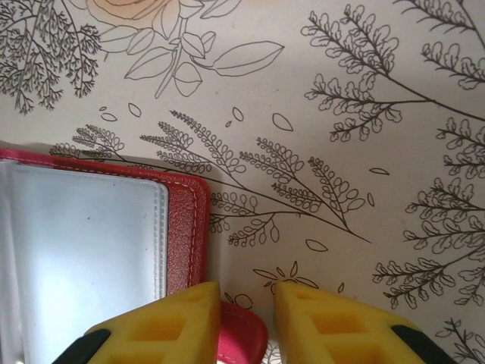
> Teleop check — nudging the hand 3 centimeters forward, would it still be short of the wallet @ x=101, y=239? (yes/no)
no
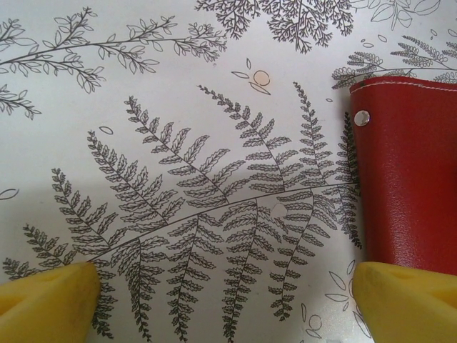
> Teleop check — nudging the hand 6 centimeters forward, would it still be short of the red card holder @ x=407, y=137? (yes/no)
no
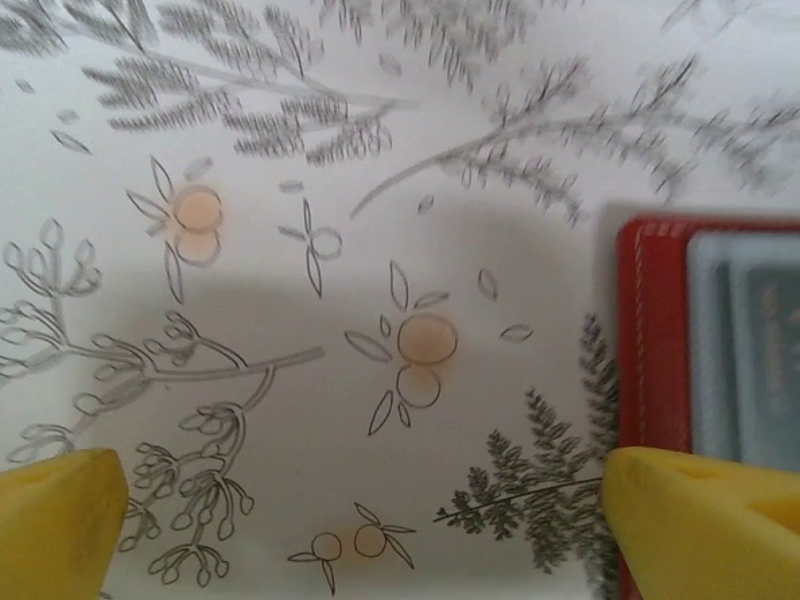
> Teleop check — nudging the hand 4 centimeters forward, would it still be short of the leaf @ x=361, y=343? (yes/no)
no
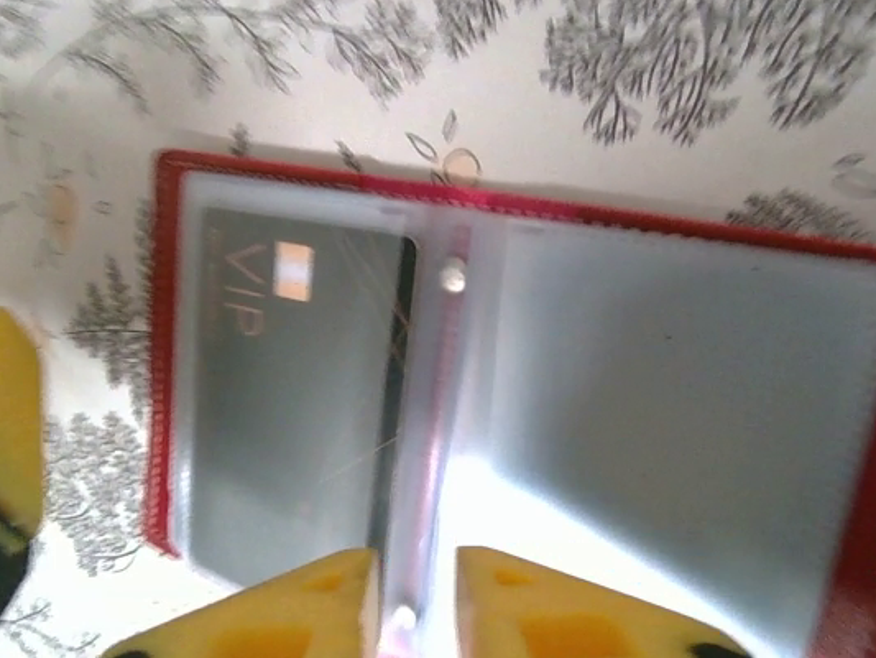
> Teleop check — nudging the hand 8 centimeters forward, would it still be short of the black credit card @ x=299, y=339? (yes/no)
no
